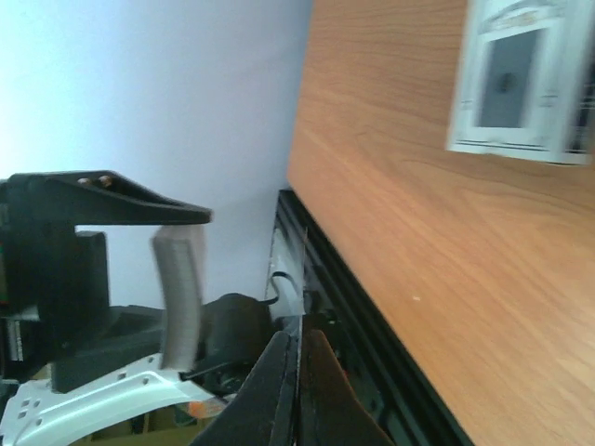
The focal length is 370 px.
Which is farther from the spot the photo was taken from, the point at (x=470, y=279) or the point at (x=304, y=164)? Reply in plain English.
Farther: the point at (x=304, y=164)

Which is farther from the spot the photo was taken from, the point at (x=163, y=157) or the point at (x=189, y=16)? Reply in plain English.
Farther: the point at (x=163, y=157)

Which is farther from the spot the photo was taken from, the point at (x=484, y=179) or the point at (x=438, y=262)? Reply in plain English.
Farther: the point at (x=438, y=262)

